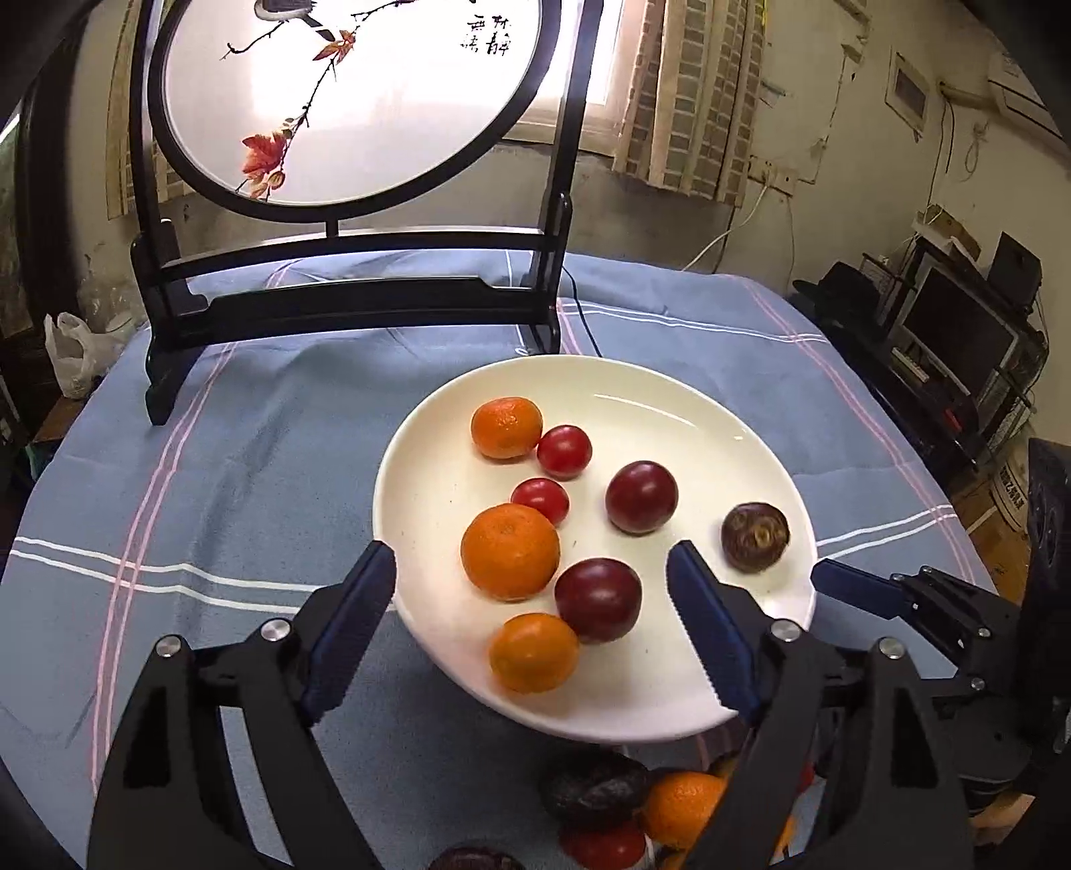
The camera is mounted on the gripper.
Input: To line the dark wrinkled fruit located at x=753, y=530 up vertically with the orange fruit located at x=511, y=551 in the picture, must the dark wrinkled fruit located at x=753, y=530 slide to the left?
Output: Yes.
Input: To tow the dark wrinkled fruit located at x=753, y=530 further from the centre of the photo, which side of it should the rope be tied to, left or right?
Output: Right.
